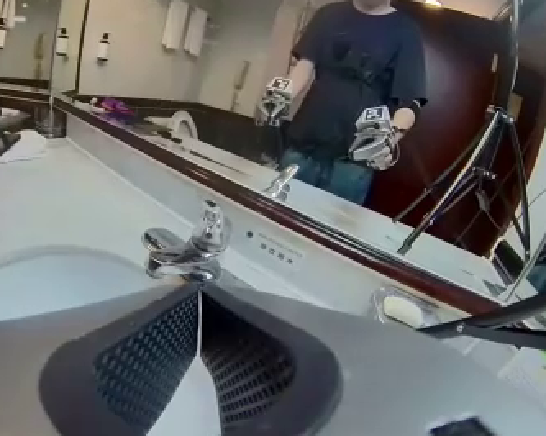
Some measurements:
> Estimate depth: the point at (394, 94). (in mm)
Close to 812 mm.
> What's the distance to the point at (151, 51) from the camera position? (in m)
Its depth is about 1.191 m.
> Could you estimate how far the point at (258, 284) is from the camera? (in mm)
It's 422 mm away.
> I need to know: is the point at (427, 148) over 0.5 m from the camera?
Yes.
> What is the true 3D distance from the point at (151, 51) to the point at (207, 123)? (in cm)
Close to 73.1 cm.
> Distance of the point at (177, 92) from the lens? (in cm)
It's about 158.0 cm away.
